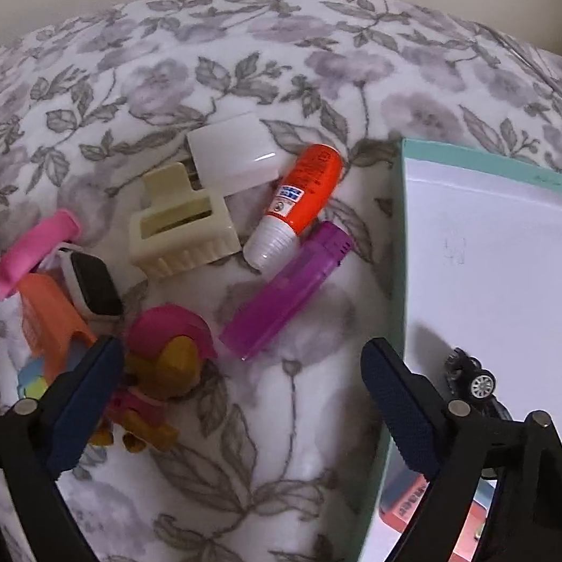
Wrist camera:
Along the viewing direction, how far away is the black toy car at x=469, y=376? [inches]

4.0 in.

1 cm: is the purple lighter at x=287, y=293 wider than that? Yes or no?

Yes.

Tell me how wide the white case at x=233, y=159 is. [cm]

4.4 cm.

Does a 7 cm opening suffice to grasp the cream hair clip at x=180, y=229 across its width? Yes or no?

Yes.

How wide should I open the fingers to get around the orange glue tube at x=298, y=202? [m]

0.024 m.

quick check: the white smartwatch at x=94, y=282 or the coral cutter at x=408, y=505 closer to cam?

The coral cutter.

